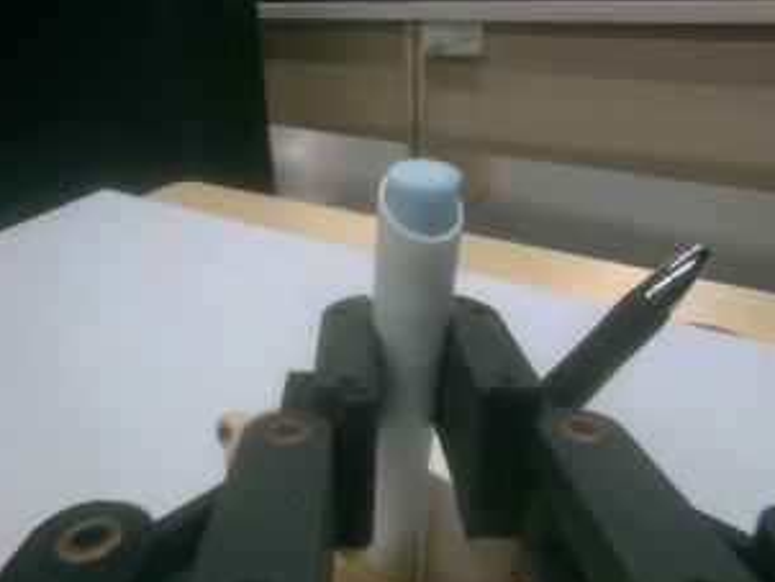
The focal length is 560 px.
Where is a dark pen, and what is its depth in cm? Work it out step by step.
Pixel: (637, 316)
Edges: (611, 309), (644, 341)
Span in pixels = √((644 - 611)² + (341 - 309)²) = 46 px
True span ≈ 1.1 cm
Depth = focal length · true span / span in pixels = 560 · 1.1 / 46 = 13.4 cm
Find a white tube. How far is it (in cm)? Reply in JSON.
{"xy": [419, 211], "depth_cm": 8.3}
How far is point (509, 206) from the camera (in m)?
2.122
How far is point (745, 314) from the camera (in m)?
0.365
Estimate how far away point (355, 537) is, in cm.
8.0
